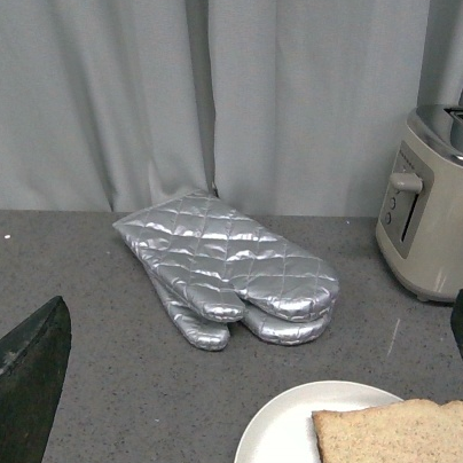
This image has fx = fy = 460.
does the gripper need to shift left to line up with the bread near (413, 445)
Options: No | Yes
No
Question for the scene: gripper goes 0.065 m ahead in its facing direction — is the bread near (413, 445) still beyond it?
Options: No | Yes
Yes
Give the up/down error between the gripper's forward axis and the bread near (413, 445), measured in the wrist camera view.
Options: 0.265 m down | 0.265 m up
0.265 m down
